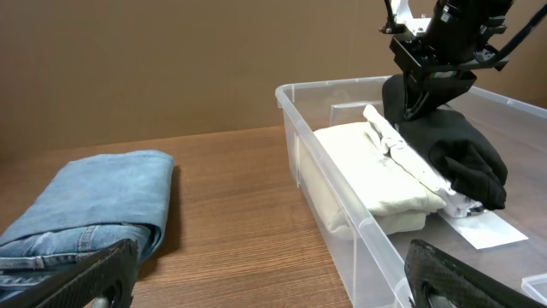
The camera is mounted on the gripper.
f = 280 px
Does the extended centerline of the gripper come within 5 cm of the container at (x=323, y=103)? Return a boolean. False
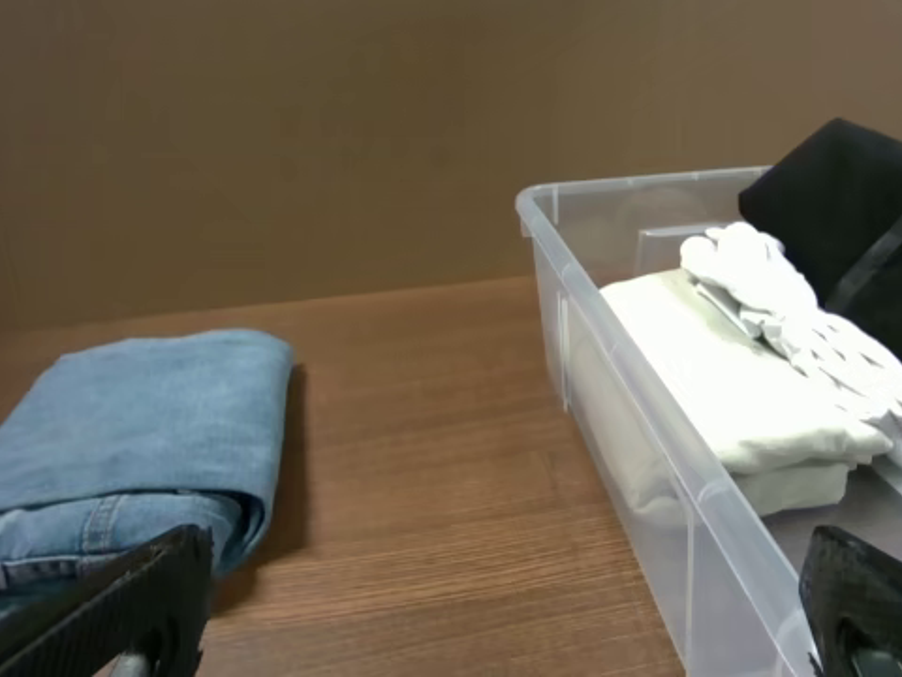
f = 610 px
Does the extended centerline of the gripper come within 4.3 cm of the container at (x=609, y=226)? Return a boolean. False
